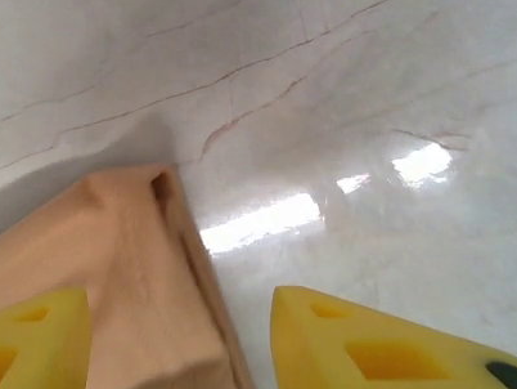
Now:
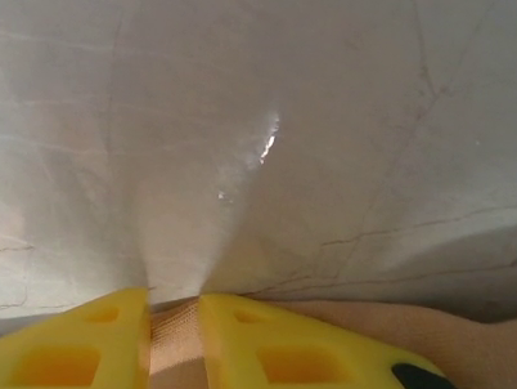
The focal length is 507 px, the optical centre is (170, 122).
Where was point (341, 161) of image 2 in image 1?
out of view
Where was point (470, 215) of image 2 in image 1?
[24, 110]
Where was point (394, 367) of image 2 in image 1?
on the gripper
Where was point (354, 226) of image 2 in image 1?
out of view
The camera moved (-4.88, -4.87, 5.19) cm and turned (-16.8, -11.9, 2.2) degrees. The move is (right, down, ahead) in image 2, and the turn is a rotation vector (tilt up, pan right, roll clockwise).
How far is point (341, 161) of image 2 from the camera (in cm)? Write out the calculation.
Match in image 1: out of view, so can't triangulate
Depth by eye ≈ 6.5 cm
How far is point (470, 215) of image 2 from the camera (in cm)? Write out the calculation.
Match in image 1: (24, 110)
Lens distortion: small
With the camera's turn undone = (24, 110) rotated by (16.8, 11.9, -2.2) degrees = (126, -38)
Parallax in x = 126 − 470 = -344 px
Pixels from centre = 126 − 170 = -44 px
Depth = (focal length × move right − pixels from centre × move ahead) / parallax = (507 × (-4.88) − (-44) × 5.19) / (-344) = (-2474.16 − (-228.36)) / (-344) = -2245.8 / (-344) = 6.5 cm
